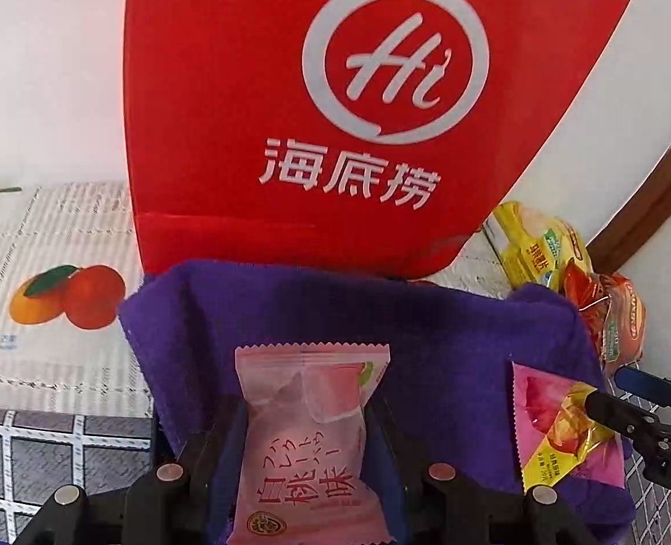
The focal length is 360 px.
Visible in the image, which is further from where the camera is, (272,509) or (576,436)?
(576,436)

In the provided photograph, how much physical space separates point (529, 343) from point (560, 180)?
10.09 inches

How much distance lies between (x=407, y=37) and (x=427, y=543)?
166 mm

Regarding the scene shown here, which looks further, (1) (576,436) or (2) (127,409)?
(1) (576,436)

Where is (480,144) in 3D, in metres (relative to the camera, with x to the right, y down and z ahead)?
(0.078, -0.070, 0.171)

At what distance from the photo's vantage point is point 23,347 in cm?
14.0

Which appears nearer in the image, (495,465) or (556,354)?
(495,465)

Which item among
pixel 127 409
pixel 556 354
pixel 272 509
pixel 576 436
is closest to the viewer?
pixel 272 509

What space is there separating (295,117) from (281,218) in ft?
0.203

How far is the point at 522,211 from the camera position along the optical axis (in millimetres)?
330

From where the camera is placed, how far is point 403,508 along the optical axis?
0.063 meters

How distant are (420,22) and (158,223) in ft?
0.532

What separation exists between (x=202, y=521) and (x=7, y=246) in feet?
0.816

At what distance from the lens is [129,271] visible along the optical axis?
0.200 m

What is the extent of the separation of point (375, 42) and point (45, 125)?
244mm

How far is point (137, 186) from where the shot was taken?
15.3cm

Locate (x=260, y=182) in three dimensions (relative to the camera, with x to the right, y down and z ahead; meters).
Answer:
(-0.037, -0.046, 0.171)

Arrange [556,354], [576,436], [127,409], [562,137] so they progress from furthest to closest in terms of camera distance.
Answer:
[562,137] > [556,354] > [576,436] > [127,409]

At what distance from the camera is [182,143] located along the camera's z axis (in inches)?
5.60

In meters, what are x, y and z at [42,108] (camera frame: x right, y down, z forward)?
(-0.211, -0.133, 0.176)

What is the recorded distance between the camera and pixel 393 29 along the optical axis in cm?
11.7

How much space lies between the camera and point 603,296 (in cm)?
27.3

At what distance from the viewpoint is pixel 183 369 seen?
5.62 inches
